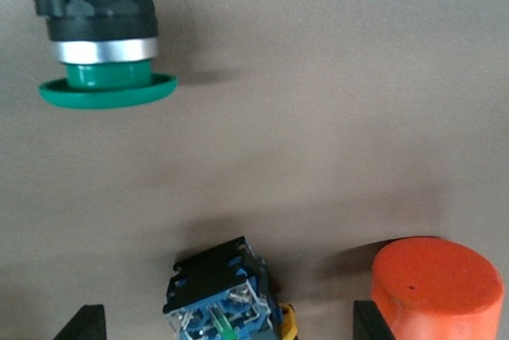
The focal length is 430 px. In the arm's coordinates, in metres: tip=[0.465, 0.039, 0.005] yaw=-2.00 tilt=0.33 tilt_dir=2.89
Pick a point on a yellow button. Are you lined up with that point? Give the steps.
Yellow button: pixel (233, 323)
Going straight down, the gripper lands at: (231, 312)
Gap right in the image ≈ 0.001 m
Gap up in the image ≈ 0.005 m, after correcting for the viewing angle (in raw pixels, the point is below the landing spot)
Image right, in the arm's axes = (cos(yaw), sin(yaw)) = (cos(-2.00), sin(-2.00)) = (-0.416, -0.909)
Image up, in the arm's axes = (-sin(yaw), cos(yaw)) = (0.909, -0.416)
Move = gap right × image right + gap up × image up = 0.001 × (-0.416, -0.909) + 0.005 × (0.909, -0.416) = (0.004, -0.003) m
Target = tip + move = (0.465, 0.039) + (0.004, -0.003) = (0.469, 0.036) m
Length of the move = √(0.004² + (-0.003)²) = 0.005 m
Lined up (within 0.02 m)? 0.005 < 0.02, so yes
